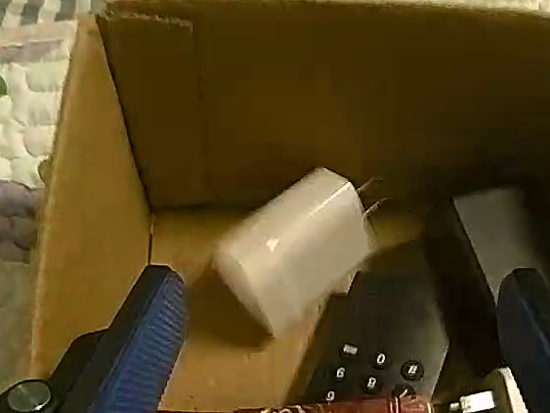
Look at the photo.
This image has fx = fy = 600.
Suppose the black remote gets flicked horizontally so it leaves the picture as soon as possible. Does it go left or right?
Right

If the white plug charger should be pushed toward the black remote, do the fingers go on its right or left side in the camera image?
Left

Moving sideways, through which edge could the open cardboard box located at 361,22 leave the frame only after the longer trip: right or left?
Left

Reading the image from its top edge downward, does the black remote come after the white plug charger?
Yes

